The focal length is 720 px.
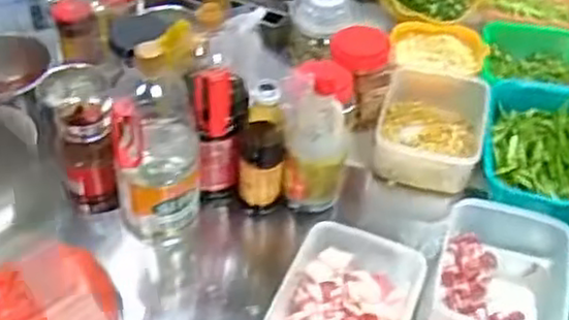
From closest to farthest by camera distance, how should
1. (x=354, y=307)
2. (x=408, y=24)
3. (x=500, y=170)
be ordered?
(x=354, y=307) < (x=500, y=170) < (x=408, y=24)

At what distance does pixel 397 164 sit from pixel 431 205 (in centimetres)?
8.9

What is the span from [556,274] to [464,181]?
0.180 meters

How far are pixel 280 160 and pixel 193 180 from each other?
12.0 centimetres

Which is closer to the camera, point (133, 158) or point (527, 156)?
point (133, 158)

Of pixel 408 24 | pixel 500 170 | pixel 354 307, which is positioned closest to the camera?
pixel 354 307

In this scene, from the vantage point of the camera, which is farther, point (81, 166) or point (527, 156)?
point (527, 156)

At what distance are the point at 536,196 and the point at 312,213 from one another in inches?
11.86

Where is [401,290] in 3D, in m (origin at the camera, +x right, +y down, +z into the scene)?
(0.140, 0.162, 0.913)

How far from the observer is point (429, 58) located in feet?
4.200

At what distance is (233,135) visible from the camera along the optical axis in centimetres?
98.2

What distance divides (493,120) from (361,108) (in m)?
0.199

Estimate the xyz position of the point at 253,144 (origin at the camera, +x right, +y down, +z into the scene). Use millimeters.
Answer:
(-43, -20, 964)

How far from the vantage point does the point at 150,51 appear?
0.815 metres

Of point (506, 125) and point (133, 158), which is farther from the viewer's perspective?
point (506, 125)

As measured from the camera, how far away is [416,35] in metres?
1.271

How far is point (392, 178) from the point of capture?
3.607ft

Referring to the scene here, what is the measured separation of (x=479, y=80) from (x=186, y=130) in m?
0.483

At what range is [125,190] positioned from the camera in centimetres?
92.7

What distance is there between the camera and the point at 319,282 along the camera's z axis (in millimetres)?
932

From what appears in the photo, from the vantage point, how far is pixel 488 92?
1.151 metres

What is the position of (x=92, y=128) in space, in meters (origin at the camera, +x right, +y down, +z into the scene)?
(-0.253, -0.042, 0.931)

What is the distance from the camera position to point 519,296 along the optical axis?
3.155 feet
